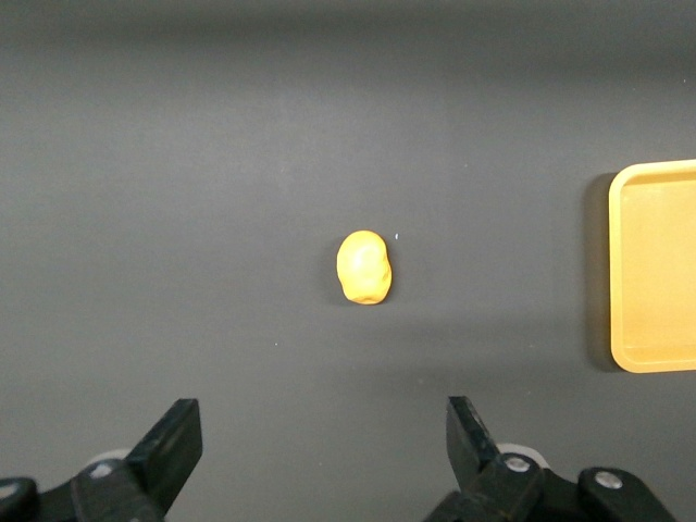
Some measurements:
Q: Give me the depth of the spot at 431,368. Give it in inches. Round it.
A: 22 in.
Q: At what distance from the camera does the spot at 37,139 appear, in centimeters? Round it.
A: 55 cm.
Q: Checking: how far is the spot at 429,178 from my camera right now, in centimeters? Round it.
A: 54 cm.
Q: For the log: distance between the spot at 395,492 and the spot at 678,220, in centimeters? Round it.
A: 51 cm.
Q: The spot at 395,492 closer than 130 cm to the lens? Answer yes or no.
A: Yes.
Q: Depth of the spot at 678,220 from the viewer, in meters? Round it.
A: 0.52 m.
